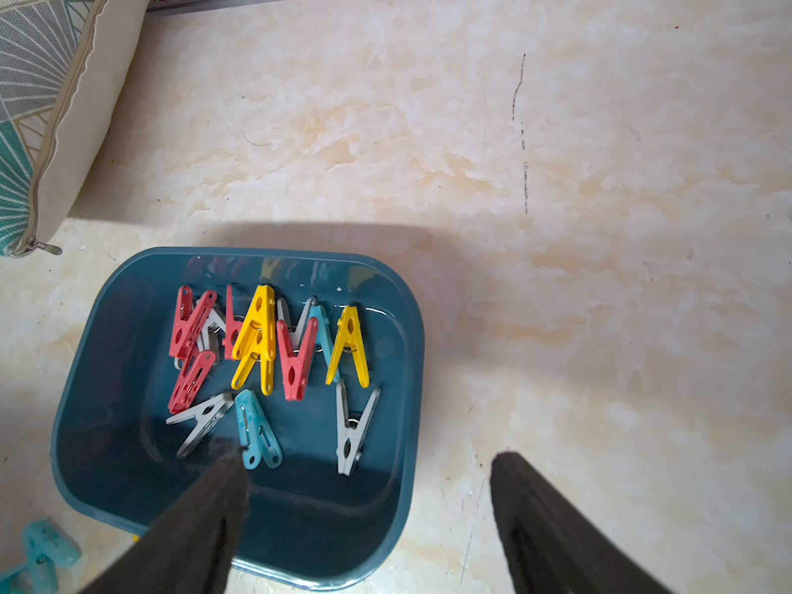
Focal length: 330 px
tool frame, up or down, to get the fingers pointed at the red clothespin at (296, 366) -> In the gripper's frame, the vertical direction toward the red clothespin at (296, 366) is down.
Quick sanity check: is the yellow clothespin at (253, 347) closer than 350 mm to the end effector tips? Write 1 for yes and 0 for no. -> 1
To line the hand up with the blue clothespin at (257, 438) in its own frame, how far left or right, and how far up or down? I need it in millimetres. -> The alignment correction needed for the blue clothespin at (257, 438) in the gripper frame is 76 mm to the left and 105 mm down.
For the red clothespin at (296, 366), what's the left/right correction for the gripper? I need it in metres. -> It's 0.047 m to the left.
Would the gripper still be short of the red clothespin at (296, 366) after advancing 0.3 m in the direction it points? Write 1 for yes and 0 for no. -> 0
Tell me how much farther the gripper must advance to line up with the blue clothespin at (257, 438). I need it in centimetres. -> About 10.6 cm.
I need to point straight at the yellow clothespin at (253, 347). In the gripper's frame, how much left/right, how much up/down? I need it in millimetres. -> It's 85 mm to the left and 60 mm down.
